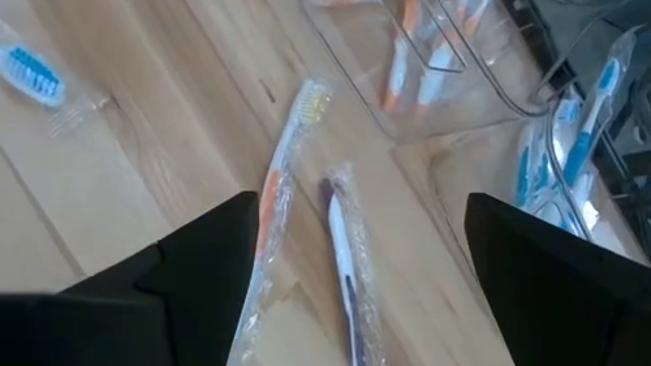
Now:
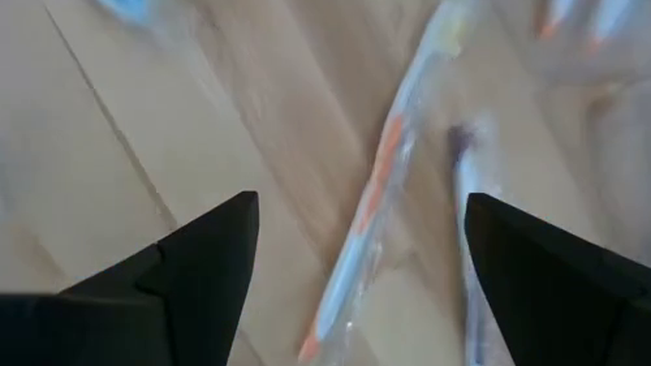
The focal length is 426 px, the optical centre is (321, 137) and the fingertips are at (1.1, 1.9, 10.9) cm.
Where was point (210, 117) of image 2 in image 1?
[117, 184]
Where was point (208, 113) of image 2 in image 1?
[116, 180]
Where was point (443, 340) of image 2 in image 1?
[330, 361]
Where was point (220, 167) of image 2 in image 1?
[128, 227]
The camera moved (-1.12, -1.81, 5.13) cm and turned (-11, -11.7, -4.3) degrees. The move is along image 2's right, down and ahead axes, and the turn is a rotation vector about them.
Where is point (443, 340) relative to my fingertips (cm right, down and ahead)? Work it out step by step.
Match in image 1: (330, 361)
Lens distortion: small
With the camera's turn undone = (330, 361) rotated by (11, 11.7, 4.3) degrees = (402, 272)
Disparity in y = 272 − 340 = -68 px
Pixels from centre = 272 − 137 = 135 px
Depth = (focal length × move down − pixels from centre × move ahead) ÷ disparity = (426 × (-1.81) − 135 × 5.13) ÷ (-68) = (-771.06 − 692.55) ÷ (-68) = -1463.61 ÷ (-68) = 21.5 cm
Right of the camera = (x − centre x) × depth ÷ focal length = (443 − 321) × 21.5 ÷ 426 = 6.2 cm
Down from the camera = (y − centre y) × depth ÷ focal length = (340 − 137) × 21.5 ÷ 426 = 10.2 cm
From the fingertips = (right, down, depth) − fingertips = (6.2, 10.2, 21.5) − (1.1, 1.9, 10.9) = (5.1, 8.3, 10.6) cm
Between the fingers? no
